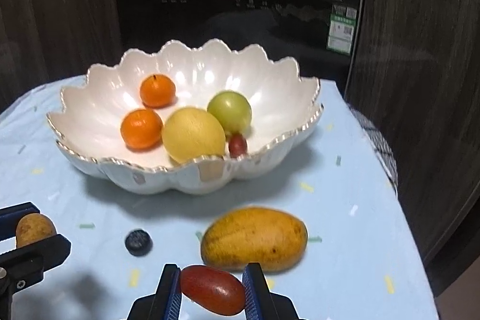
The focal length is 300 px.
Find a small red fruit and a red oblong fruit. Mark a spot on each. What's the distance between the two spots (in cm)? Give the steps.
Small red fruit: at (237, 145), depth ≈ 28.6 cm
Red oblong fruit: at (213, 290), depth ≈ 11.2 cm
Difference across the image ≈ 8.9 cm
Depth difference = 28.6 - 11.2 = 17.4 cm
Total distance = √(difference across the image² + depth difference²) = √(8.9² + 17.4²) = 19.5 cm
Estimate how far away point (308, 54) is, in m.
0.477
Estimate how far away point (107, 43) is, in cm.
72.2
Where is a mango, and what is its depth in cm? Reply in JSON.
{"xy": [253, 240], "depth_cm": 19.4}
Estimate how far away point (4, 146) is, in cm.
33.7
